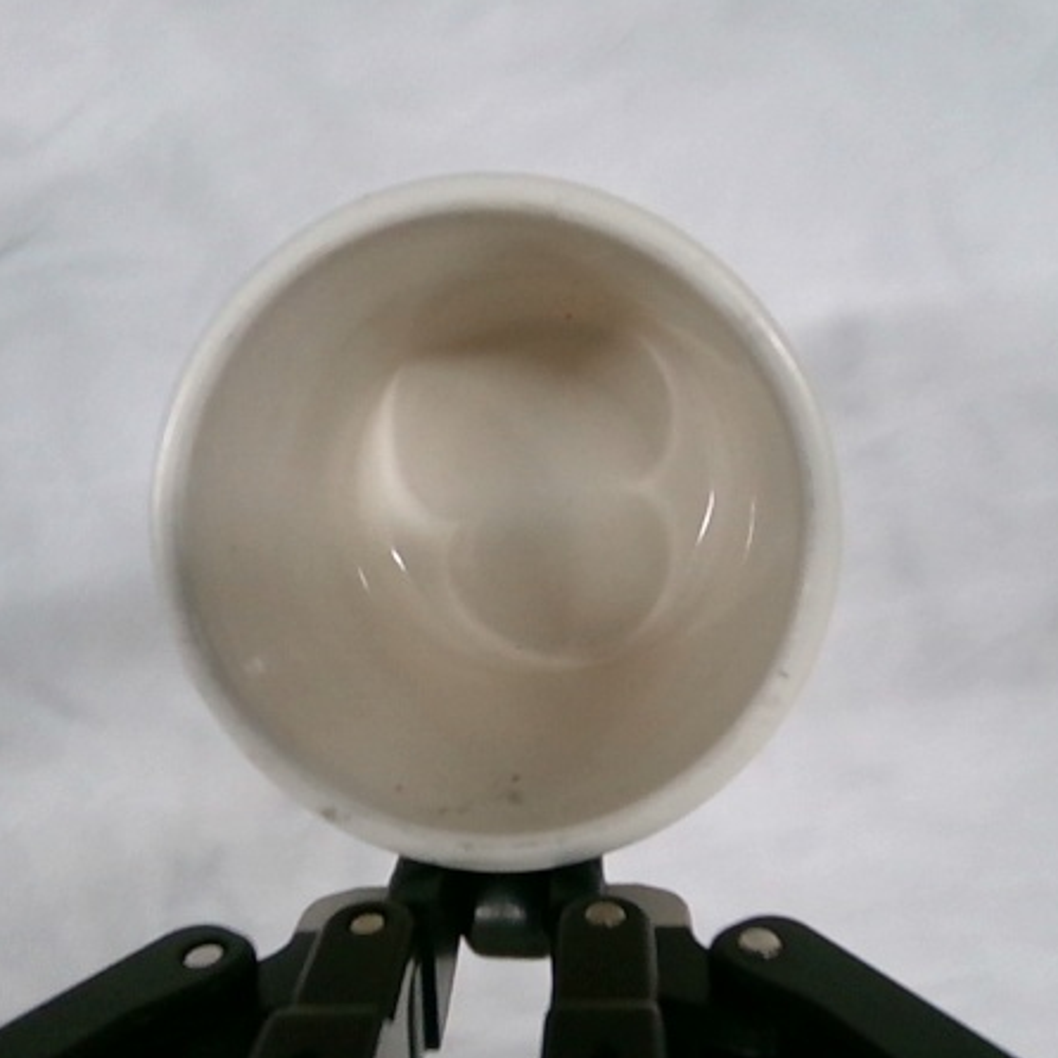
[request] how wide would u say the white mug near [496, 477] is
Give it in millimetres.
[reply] 94 millimetres
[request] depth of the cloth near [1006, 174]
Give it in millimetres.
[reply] Looks like 291 millimetres.
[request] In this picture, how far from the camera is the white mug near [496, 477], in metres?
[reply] The depth is 0.195 metres.
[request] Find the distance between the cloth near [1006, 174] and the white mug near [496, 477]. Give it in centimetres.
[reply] Looks like 20.8 centimetres.
